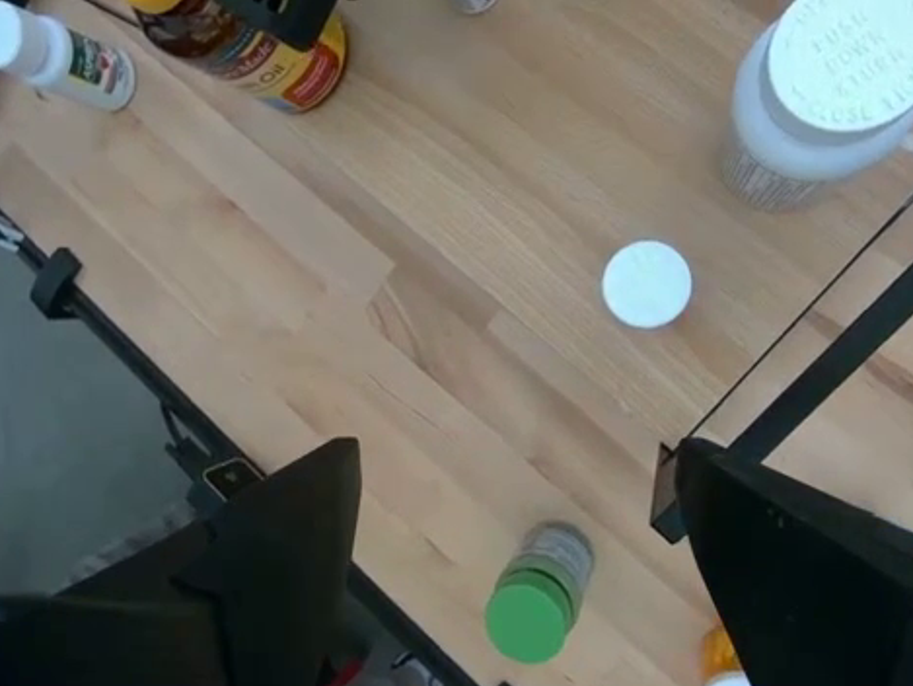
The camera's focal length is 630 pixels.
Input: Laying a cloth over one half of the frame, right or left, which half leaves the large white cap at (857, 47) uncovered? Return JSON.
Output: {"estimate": "left"}
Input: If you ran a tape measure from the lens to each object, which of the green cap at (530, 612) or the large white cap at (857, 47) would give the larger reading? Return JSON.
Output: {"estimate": "the green cap"}
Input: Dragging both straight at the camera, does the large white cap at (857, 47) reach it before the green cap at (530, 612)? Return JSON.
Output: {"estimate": "yes"}
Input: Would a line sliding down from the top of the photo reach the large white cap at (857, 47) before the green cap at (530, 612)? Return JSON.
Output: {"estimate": "yes"}
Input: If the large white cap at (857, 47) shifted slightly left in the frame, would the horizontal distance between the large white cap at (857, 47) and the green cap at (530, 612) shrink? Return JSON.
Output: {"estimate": "yes"}
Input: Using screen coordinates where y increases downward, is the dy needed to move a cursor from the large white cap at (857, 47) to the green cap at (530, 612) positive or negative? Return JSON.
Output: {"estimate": "positive"}
